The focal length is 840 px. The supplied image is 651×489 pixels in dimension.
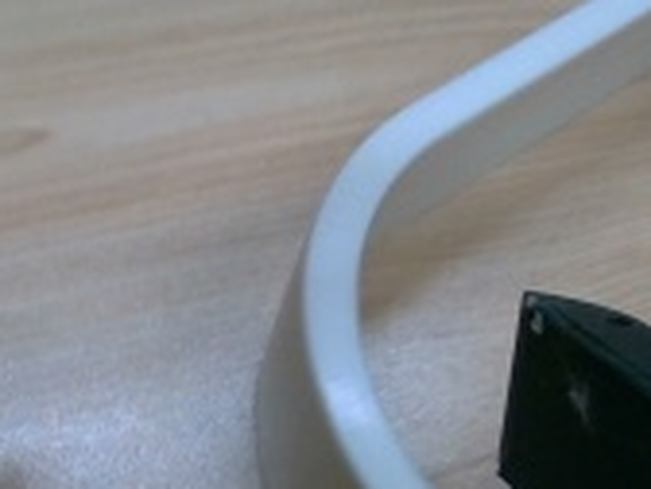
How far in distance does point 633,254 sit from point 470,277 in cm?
2.7

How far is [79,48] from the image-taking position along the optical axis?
0.151 m

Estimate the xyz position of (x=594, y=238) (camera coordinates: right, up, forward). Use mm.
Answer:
(42, 1, 147)

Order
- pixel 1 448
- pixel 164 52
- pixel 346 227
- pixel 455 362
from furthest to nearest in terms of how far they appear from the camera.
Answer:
pixel 164 52, pixel 455 362, pixel 1 448, pixel 346 227

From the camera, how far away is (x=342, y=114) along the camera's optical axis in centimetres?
15.3

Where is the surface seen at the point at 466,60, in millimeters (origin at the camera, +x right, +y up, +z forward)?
(25, 34, 165)

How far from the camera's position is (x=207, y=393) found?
0.391ft

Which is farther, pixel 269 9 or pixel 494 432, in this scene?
pixel 269 9

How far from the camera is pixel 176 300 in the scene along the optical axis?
0.415ft

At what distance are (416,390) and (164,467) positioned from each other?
38mm

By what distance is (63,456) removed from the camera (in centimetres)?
11.0

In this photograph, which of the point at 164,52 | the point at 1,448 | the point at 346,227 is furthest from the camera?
the point at 164,52

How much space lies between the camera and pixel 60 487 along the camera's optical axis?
10.7 cm

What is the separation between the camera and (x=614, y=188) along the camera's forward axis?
6.05 inches

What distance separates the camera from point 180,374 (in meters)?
0.120

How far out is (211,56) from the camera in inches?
6.12

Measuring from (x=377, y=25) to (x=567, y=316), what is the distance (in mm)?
93

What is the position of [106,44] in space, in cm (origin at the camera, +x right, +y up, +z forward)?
(-4.0, 3.7, 15.3)

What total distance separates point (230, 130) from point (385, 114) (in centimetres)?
2.8

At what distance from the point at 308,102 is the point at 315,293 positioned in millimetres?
81

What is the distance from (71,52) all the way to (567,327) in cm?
10.3

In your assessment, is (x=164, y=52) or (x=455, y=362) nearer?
(x=455, y=362)
